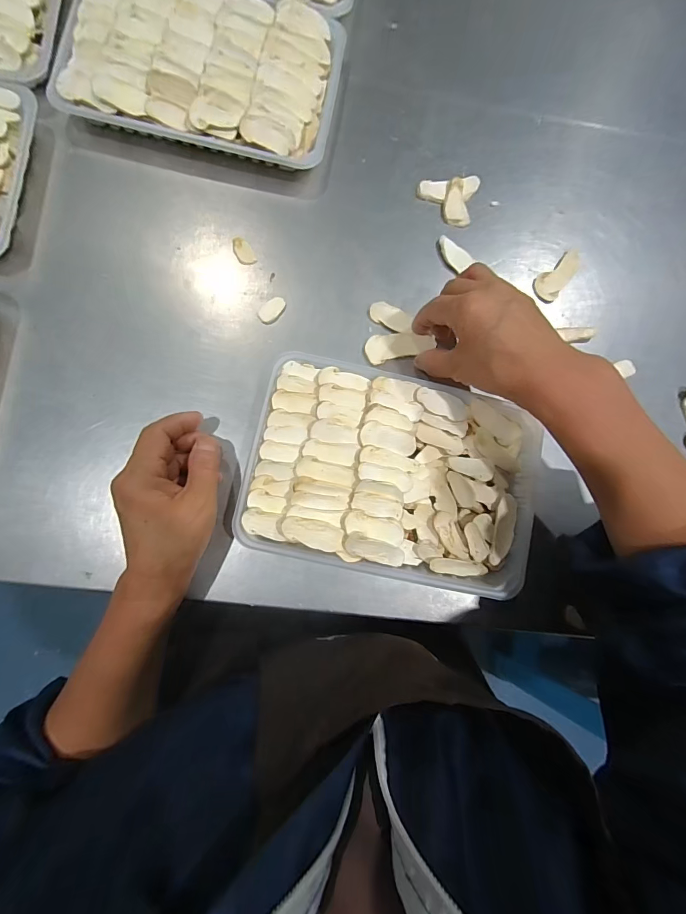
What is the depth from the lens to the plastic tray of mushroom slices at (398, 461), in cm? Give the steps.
Edges: (252, 446), (534, 510)
Physical size across the view ≈ 24.1 cm
Size in the image = √((534 - 252)² + (510 - 446)²) = 289 px
Focal length ≈ 390 px
Distance = focal length × physical size / size in the image = 390 × 24.1 / 289 = 32.5 cm
